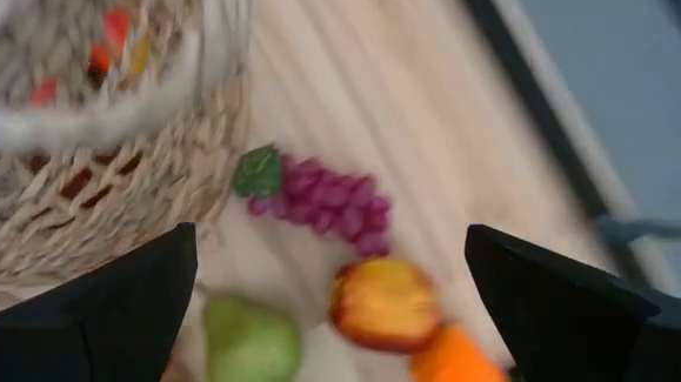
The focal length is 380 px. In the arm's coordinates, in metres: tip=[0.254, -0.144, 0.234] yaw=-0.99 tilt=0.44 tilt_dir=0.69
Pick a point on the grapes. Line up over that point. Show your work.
Grapes: pixel (321, 201)
Spot straight below the gripper: (327, 213)
Gap right in the image ≈ -0.004 m
Gap up in the image ≈ 0.009 m
Image right, in the arm's axes = (cos(yaw), sin(yaw)) = (cos(-0.99), sin(-0.99)) = (0.549, -0.836)
Image up, in the arm's axes = (-sin(yaw), cos(yaw)) = (0.836, 0.549)
Move = gap right · image right + gap up · image up = -0.004 · (0.549, -0.836) + 0.009 · (0.836, 0.549) = (0.005, 0.008) m
Goal = tip + move = (0.254, -0.144) + (0.005, 0.008) = (0.259, -0.136) m
Length of the move = √(0.005² + 0.008²) = 0.009 m
Lined up before moving (within 0.02 m)? 0.009 < 0.02, so yes
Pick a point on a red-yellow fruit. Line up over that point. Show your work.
Red-yellow fruit: pixel (385, 303)
Spot straight below the gripper: (327, 213)
Gap right in the image ≈ 0.044 m
Gap up in the image ≈ -0.068 m
Image right, in the arm's axes = (cos(yaw), sin(yaw)) = (cos(-0.99), sin(-0.99)) = (0.549, -0.836)
Image up, in the arm's axes = (-sin(yaw), cos(yaw)) = (0.836, 0.549)
Move = gap right · image right + gap up · image up = 0.044 · (0.549, -0.836) + (-0.068) · (0.836, 0.549) = (-0.033, -0.074) m
Goal = tip + move = (0.254, -0.144) + (-0.033, -0.074) = (0.221, -0.218) m
Length of the move = √((-0.033)² + (-0.074)²) = 0.081 m
Lined up before moving (within 0.02 m)? 0.081 ≥ 0.02, so no
